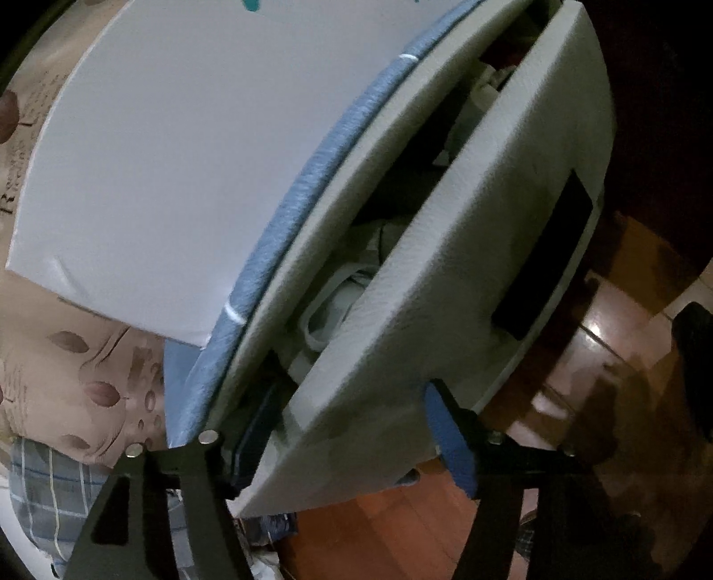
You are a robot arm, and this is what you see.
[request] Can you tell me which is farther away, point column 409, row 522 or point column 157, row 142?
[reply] I'd go with point column 409, row 522.
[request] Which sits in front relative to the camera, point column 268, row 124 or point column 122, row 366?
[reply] Closer: point column 268, row 124
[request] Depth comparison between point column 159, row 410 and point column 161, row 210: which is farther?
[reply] It's point column 159, row 410.
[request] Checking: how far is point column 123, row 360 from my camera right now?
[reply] I'd estimate 15.5 inches.
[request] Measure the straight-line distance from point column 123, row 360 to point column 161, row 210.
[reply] About 19.8 inches apart.
